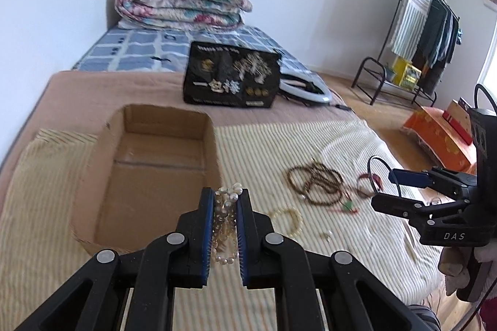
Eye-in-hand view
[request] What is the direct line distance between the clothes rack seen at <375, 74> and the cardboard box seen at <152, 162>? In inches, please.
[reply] 88.6 in
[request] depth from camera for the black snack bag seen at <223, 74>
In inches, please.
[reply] 20.3 in
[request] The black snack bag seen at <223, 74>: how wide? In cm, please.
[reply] 14.7 cm
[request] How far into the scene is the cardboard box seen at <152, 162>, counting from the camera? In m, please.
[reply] 0.362 m
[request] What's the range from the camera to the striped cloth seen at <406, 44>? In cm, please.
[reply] 150.6 cm
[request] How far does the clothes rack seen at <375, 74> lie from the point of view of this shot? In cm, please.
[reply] 178.3 cm
